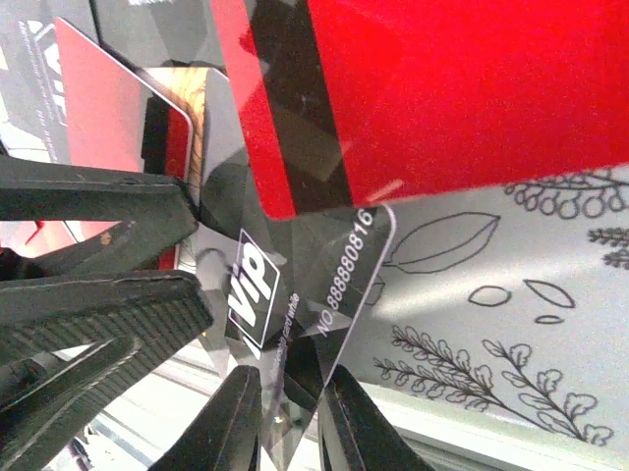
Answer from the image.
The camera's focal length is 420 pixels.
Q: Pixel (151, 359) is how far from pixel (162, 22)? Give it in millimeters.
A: 71
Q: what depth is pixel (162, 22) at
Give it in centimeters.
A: 8.5
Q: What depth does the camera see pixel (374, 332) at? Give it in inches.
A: 3.4
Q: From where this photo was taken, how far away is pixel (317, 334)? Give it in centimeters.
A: 8.0
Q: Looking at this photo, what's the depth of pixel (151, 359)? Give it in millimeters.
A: 87
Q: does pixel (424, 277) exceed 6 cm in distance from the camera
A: Yes.
